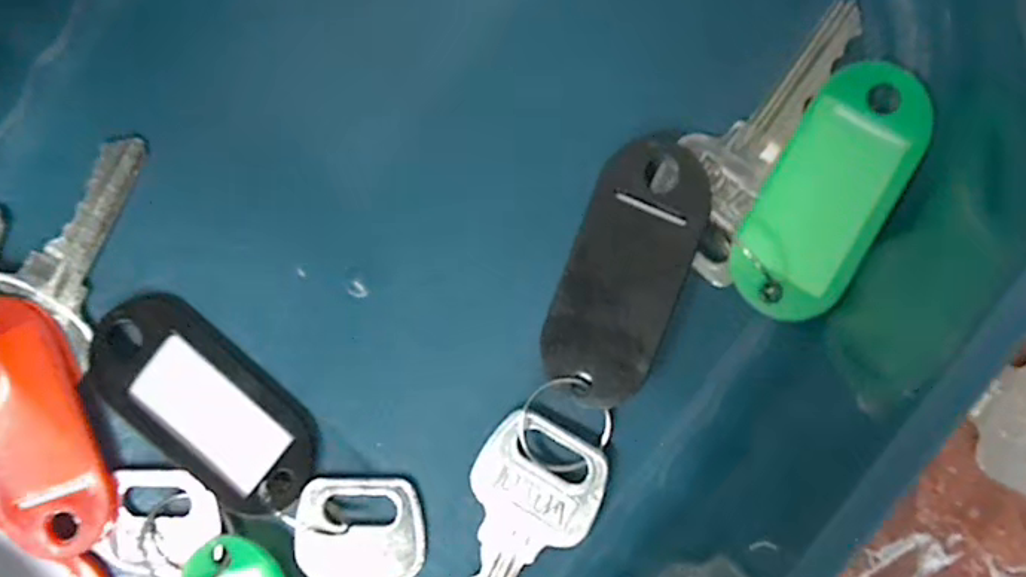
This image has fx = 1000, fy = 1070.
**Question:** From the camera's view, a person staring at the green-tagged key at (852, 156) hears 'look at the silver key at (536, 504)'. Which way do they turn, left or right?
**Answer:** Left

**Question:** Would a coin placed midway between the black-tagged key at (634, 244) and the green-tagged key at (852, 156) be on the right of the green-tagged key at (852, 156) in the photo?
**Answer:** No

